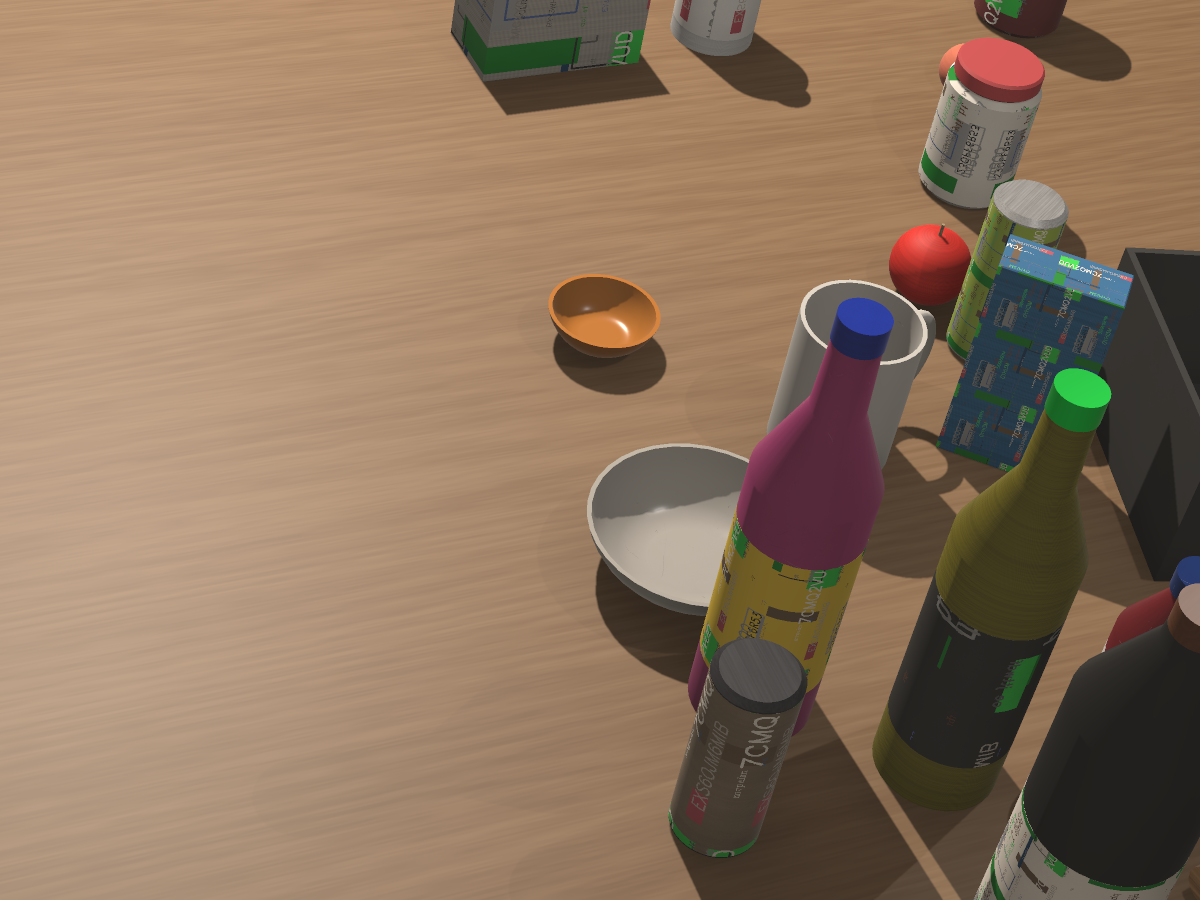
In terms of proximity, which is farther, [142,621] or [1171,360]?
[1171,360]

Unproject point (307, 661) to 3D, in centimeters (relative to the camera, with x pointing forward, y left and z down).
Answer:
(139.4, 17.2, 12.4)

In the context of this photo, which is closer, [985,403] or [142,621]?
[142,621]

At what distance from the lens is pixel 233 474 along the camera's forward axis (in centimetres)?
149.7

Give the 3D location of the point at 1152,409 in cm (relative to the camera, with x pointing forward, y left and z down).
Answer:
(157.0, -36.6, -2.7)

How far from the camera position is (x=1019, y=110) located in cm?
176.6

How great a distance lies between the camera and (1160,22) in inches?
81.98

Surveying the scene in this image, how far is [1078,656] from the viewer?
1.498 metres

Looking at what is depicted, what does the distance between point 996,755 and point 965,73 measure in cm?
60.8

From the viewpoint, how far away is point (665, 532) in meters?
1.514

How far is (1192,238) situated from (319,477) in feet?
2.460

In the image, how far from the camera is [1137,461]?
159.0 cm

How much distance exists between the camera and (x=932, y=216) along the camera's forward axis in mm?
1817

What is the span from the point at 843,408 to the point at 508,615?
0.971ft

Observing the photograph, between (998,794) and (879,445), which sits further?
(879,445)

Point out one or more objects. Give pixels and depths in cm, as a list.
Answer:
- box (1029, 346): 154.4 cm
- bottle (993, 613): 127.6 cm

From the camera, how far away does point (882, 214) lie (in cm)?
180.9

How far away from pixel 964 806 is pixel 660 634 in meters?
0.211
